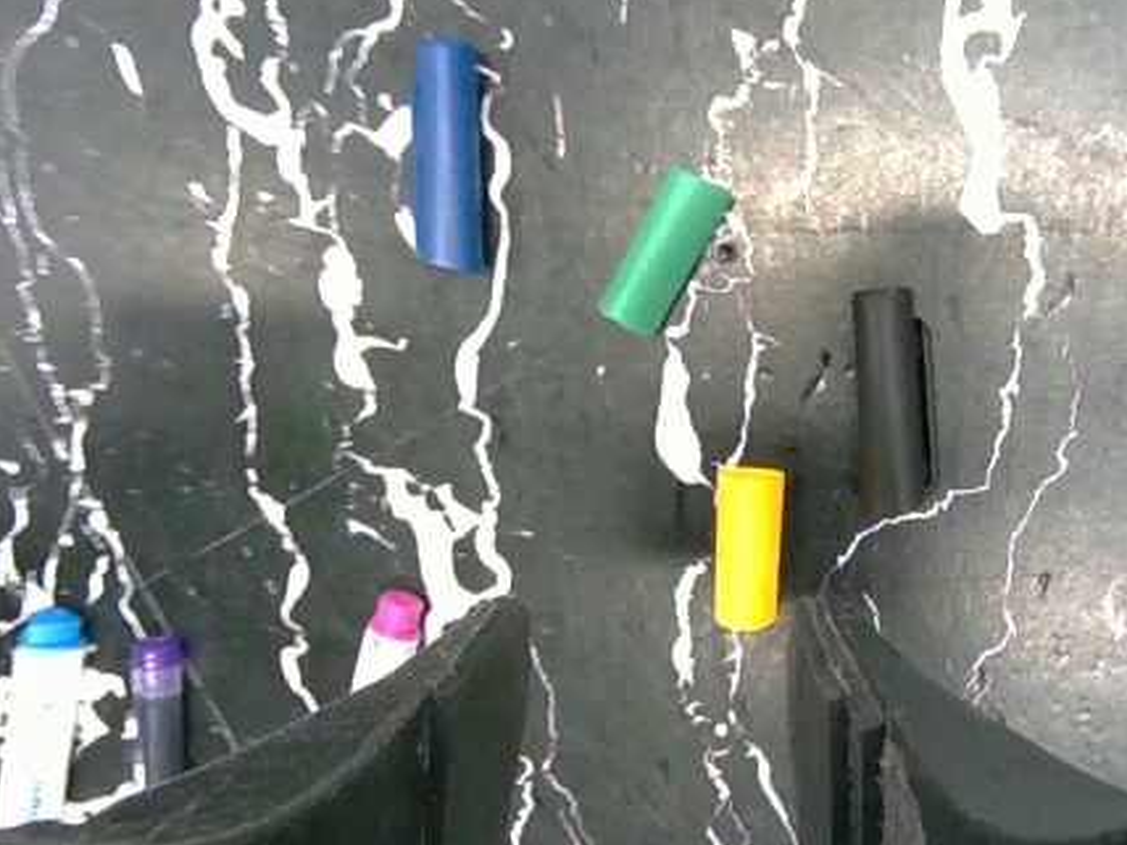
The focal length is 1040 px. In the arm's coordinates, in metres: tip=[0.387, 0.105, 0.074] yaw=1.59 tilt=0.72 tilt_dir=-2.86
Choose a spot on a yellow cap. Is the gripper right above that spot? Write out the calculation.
Yellow cap: at (749, 490)
Where the gripper would land: (719, 539)
Error right in the picture ≈ 0.005 m
Error up in the picture ≈ 0.010 m
Picture right, in the arm's axes = (cos(yaw), sin(yaw)) = (cos(1.59), sin(1.59)) = (-0.019, 1.000)
Picture up, in the arm's axes = (-sin(yaw), cos(yaw)) = (-1.000, -0.019)
Move = error right · picture right + error up · picture up = 0.005 · (-0.019, 1.000) + 0.010 · (-1.000, -0.019) = (-0.010, 0.005) m
Target = tip + move = (0.387, 0.105) + (-0.010, 0.005) = (0.377, 0.110) m
Distance to move = √((-0.010)² + 0.005²) = 0.011 m
Lined up (within 0.02 m)? 0.011 < 0.02, so yes
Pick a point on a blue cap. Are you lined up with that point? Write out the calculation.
Blue cap: at (53, 627)
Where the gripper would land: (719, 539)
Error right in the picture ≈ -0.152 m
Error up in the picture ≈ -0.028 m
Picture right, in the arm's axes = (cos(yaw), sin(yaw)) = (cos(1.59), sin(1.59)) = (-0.019, 1.000)
Picture up, in the arm's axes = (-sin(yaw), cos(yaw)) = (-1.000, -0.019)
Move = error right · picture right + error up · picture up = -0.152 · (-0.019, 1.000) + (-0.028) · (-1.000, -0.019) = (0.031, -0.151) m
Target = tip + move = (0.387, 0.105) + (0.031, -0.151) = (0.418, -0.046) m
Distance to move = √(0.031² + (-0.151)²) = 0.154 m
Lined up (within 0.02 m)? 0.154 ≥ 0.02, so no
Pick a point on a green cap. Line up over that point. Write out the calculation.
Green cap: at (691, 206)
Where the gripper would land: (719, 539)
Error right in the picture ≈ -0.006 m
Error up in the picture ≈ 0.061 m
Picture right, in the arm's axes = (cos(yaw), sin(yaw)) = (cos(1.59), sin(1.59)) = (-0.019, 1.000)
Picture up, in the arm's axes = (-sin(yaw), cos(yaw)) = (-1.000, -0.019)
Move = error right · picture right + error up · picture up = -0.006 · (-0.019, 1.000) + 0.061 · (-1.000, -0.019) = (-0.061, -0.007) m
Target = tip + move = (0.387, 0.105) + (-0.061, -0.007) = (0.326, 0.098) m
Distance to move = √((-0.061)² + (-0.007)²) = 0.061 m
Already lined up (within 0.02 m)? 0.061 ≥ 0.02, so no
